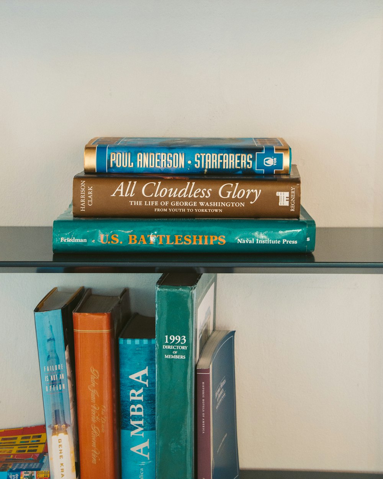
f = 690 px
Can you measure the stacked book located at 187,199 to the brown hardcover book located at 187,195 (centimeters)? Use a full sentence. The real-world distance between the stacked book located at 187,199 and the brown hardcover book located at 187,195 is approximately 0.4 cm.
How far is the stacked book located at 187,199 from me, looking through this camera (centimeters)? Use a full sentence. In this image, the depth of the stacked book located at 187,199 is roughly 74.0 cm.
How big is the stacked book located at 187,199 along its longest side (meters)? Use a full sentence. A ruler laid along the stacked book located at 187,199 would read about 0.241 m.
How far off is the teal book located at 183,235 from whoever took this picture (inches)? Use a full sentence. Relative to the camera, the teal book located at 183,235 sits at a depth of 28.9 in.
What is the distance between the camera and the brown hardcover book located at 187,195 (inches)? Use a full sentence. Measured from the camera, the brown hardcover book located at 187,195 is 29.1 in away.
